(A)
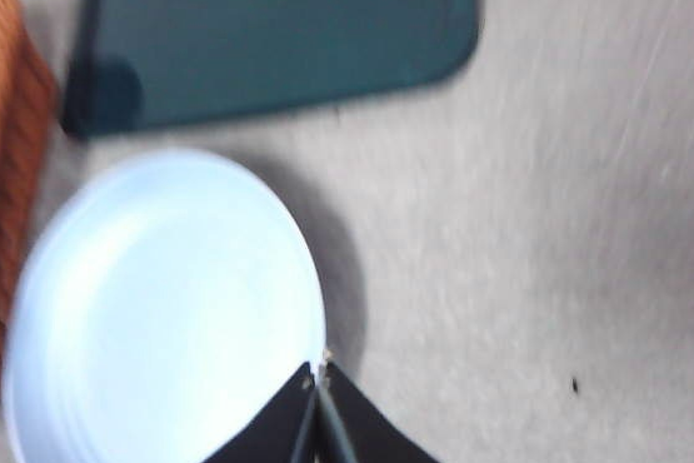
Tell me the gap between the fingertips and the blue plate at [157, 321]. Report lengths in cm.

19.9 centimeters

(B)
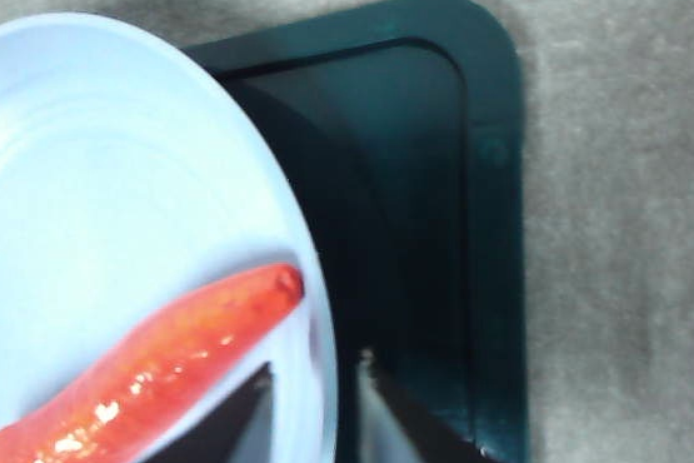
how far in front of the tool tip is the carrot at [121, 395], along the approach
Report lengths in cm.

1.9 centimeters

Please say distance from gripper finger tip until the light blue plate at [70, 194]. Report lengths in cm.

11.6 centimeters

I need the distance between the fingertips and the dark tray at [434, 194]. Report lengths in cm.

5.8 centimeters

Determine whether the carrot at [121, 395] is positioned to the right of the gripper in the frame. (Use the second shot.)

no

